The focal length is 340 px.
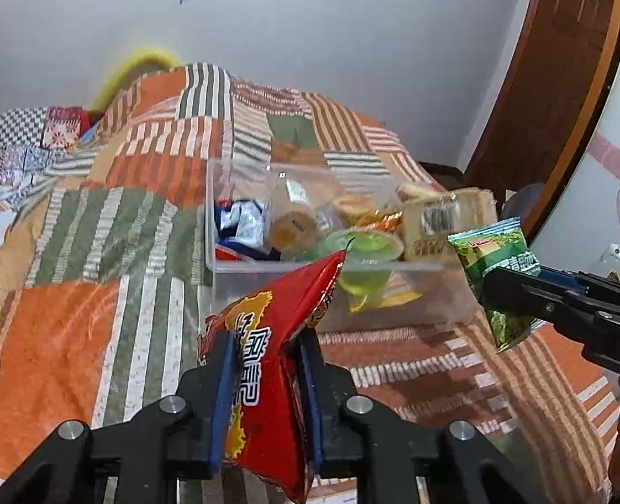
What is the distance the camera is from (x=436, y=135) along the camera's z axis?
211.6 cm

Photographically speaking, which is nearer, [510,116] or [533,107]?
[533,107]

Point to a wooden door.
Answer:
(559,79)

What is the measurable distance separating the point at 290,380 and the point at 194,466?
0.126ft

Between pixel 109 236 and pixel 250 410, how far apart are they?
0.247 metres

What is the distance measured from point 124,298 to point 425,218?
24.7 centimetres

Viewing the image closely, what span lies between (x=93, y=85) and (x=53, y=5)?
1.485 feet

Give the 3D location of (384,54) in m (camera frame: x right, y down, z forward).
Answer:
(0.431, -1.050, 1.580)

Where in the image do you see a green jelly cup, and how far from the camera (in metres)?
(369, 252), 0.242 metres

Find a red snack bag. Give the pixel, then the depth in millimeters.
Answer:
(273, 365), 94 millimeters

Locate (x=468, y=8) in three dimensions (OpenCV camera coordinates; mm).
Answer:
(1007, -1439, 1479)

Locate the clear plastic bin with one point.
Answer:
[410,295]

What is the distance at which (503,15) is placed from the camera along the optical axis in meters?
1.559

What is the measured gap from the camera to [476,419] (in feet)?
0.698

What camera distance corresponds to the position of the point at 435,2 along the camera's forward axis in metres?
1.414

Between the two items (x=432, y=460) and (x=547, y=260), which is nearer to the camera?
(x=432, y=460)

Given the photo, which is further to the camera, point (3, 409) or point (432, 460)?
point (3, 409)

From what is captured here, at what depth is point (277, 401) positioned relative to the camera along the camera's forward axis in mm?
90

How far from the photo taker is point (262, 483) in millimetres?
156

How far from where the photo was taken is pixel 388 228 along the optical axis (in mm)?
280

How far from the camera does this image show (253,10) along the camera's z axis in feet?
3.964
